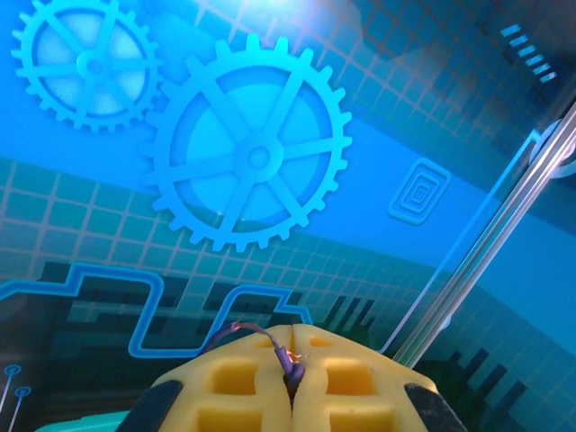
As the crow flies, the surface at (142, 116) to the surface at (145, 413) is 36.9 centimeters.
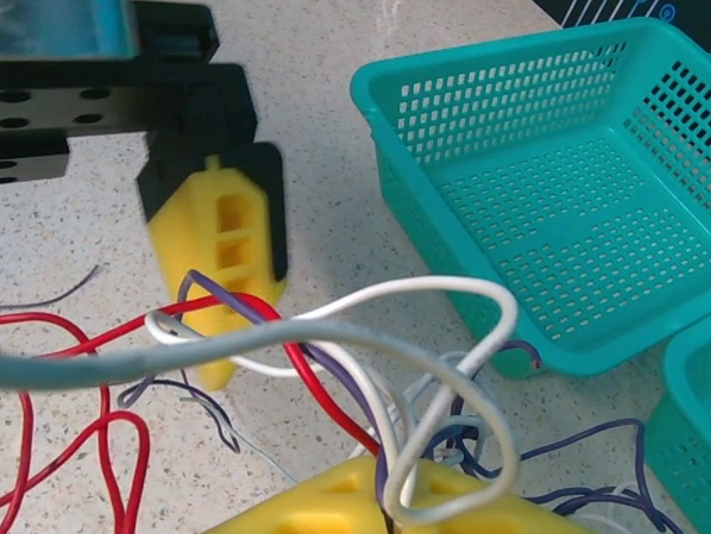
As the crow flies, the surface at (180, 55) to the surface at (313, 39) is 47.2 centimeters.
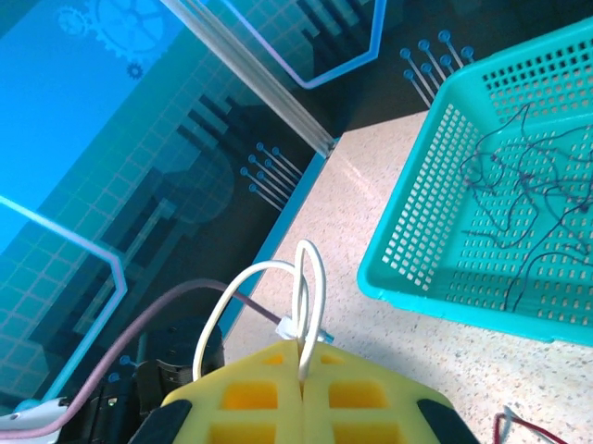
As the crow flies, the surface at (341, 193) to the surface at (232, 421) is 68.7 centimeters.
